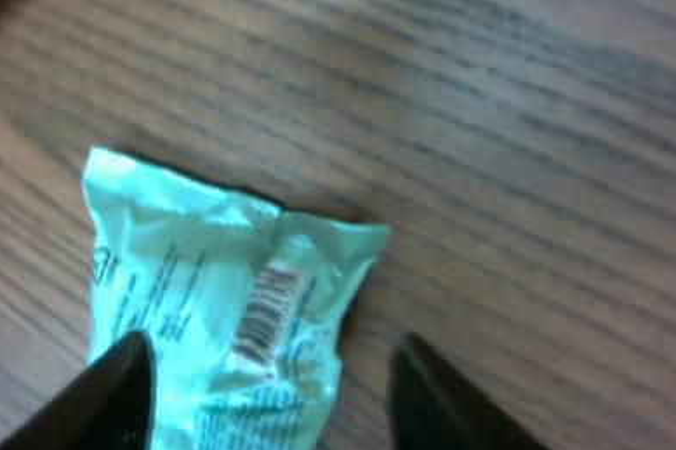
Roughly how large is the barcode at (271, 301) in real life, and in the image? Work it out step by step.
True size ~ 2.4 cm
Opposite edges: (250, 360), (284, 269)
Size in pixels = sqrt((284 - 250)**2 + (360 - 269)**2) = 97 px
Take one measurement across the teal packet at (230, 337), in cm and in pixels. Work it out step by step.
True size ~ 6.8 cm
Opposite edges: (91, 299), (339, 367)
Size in pixels = sqrt((339 - 91)**2 + (367 - 299)**2) = 257 px
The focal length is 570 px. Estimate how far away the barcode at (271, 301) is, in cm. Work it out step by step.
Distance from the camera = focal length * true size / size in pixels = 570 * 2.4 / 97 = 14.1 cm
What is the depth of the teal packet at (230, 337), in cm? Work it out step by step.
Distance from the camera = focal length * true size / size in pixels = 570 * 6.8 / 257 = 15.1 cm
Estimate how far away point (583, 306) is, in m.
0.150
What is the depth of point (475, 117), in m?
0.151
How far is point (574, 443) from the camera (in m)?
0.153
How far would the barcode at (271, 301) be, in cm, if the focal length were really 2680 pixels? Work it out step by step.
Distance from the camera = focal length * true size / size in pixels = 2680 * 2.4 / 97 = 66.3 cm
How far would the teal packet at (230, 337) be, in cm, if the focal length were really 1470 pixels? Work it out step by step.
Distance from the camera = focal length * true size / size in pixels = 1470 * 6.8 / 257 = 38.9 cm
